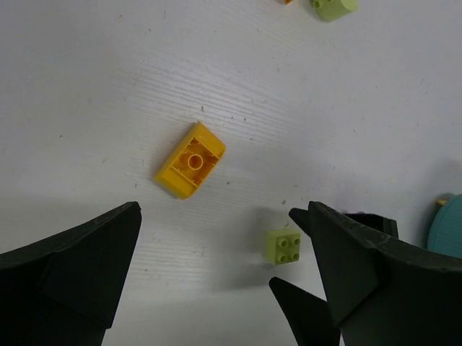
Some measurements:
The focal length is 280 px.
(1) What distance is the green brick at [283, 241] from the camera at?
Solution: 0.287 metres
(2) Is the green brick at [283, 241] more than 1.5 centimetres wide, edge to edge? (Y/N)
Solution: Y
